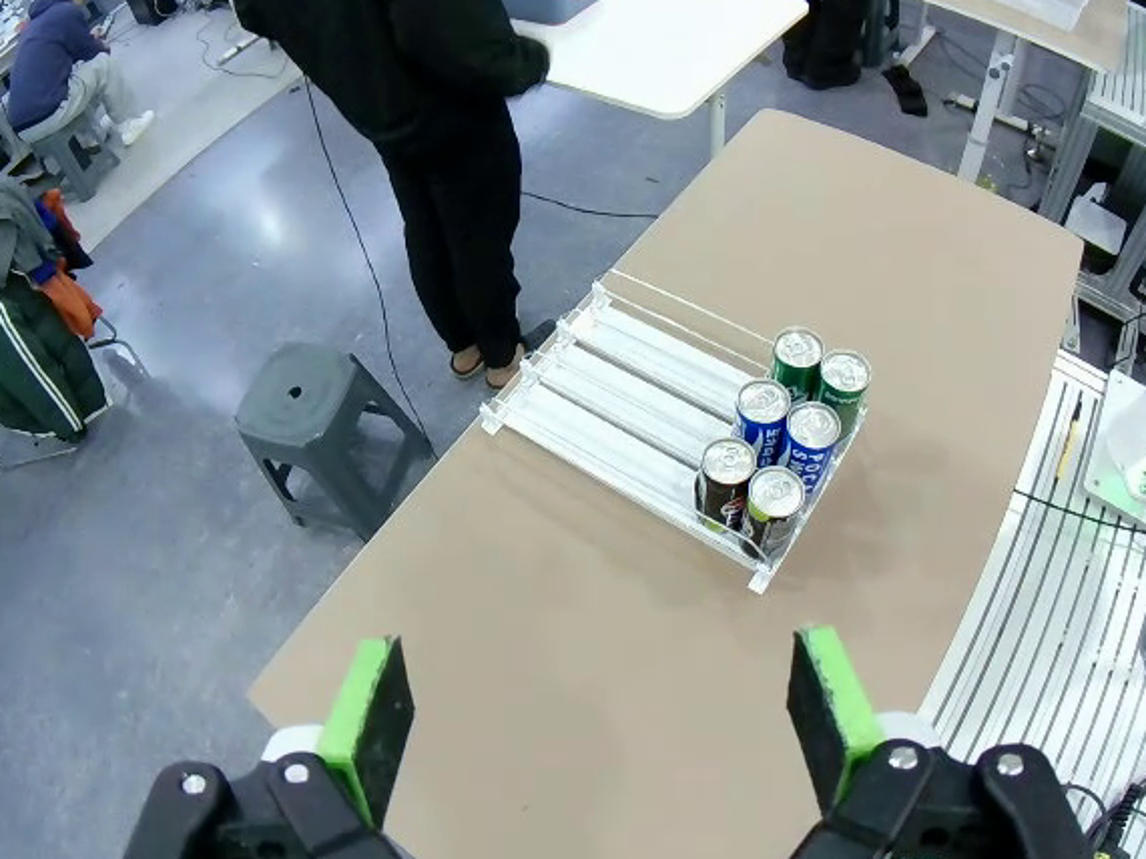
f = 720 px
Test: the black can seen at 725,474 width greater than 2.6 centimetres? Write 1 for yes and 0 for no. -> 1
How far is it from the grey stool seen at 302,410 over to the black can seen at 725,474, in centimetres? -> It comes to 113.4 centimetres.
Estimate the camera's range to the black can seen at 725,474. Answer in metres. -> Approximately 0.656 metres.
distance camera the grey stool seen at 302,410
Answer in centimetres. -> About 148.6 centimetres.
